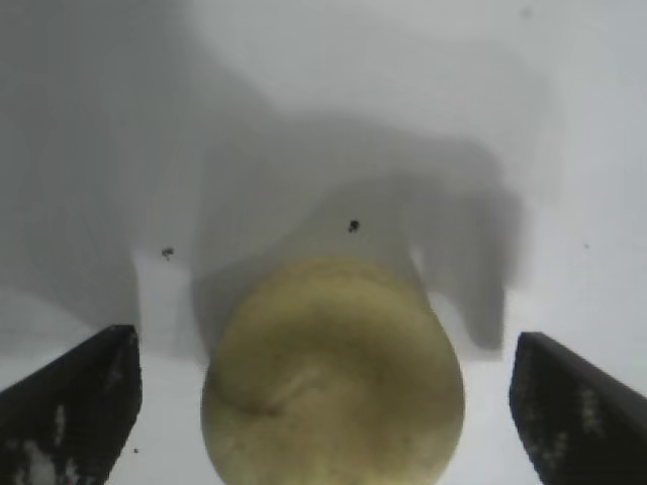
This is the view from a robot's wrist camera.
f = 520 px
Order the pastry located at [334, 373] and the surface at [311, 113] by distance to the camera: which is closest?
The pastry located at [334, 373] is in front.
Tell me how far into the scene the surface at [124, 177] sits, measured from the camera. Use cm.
Depth: 13.1cm.
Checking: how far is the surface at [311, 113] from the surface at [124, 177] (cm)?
5.0cm or so.
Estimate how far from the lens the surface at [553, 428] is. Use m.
It's 0.104m away.
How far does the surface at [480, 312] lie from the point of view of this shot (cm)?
13.9cm, roughly.
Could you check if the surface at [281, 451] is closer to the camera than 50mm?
No
